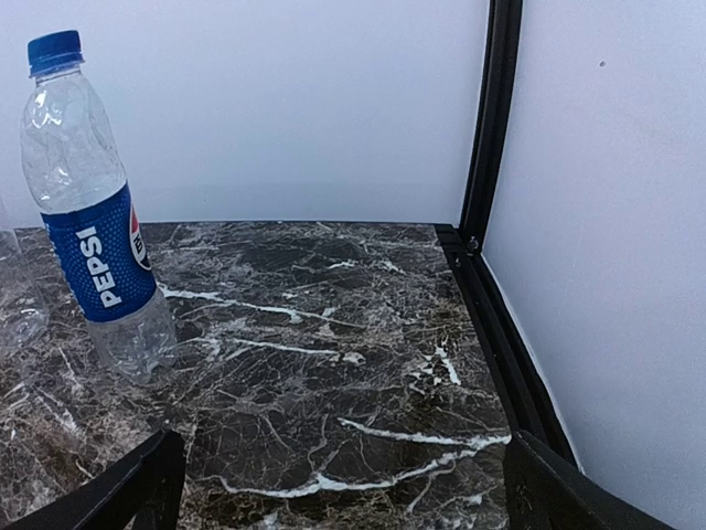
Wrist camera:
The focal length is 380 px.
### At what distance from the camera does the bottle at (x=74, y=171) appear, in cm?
15.6

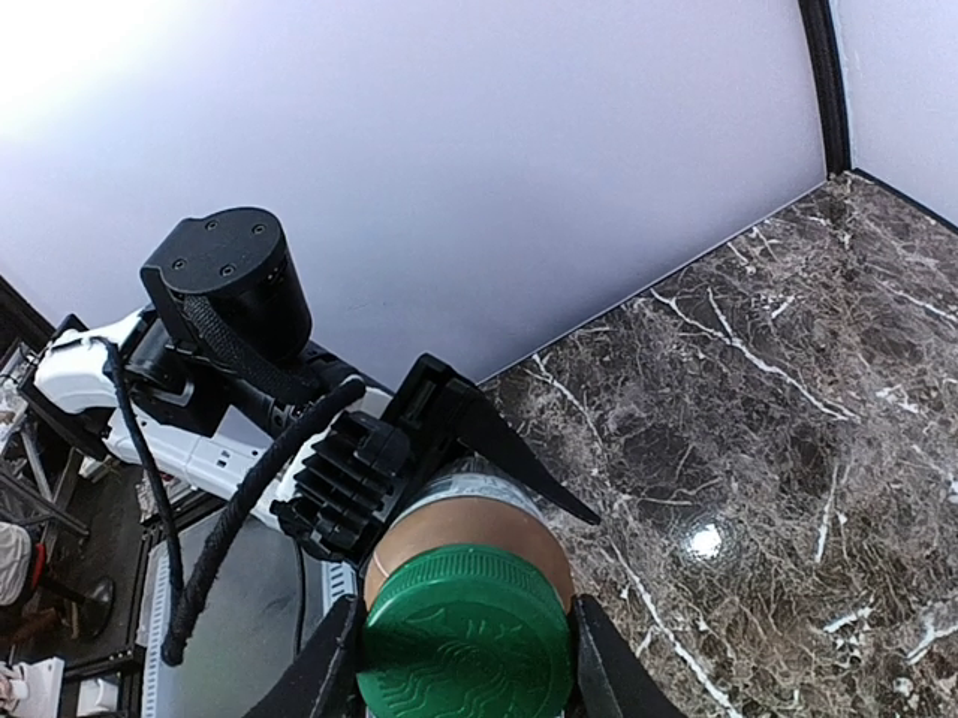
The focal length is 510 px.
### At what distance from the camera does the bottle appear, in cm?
8.3

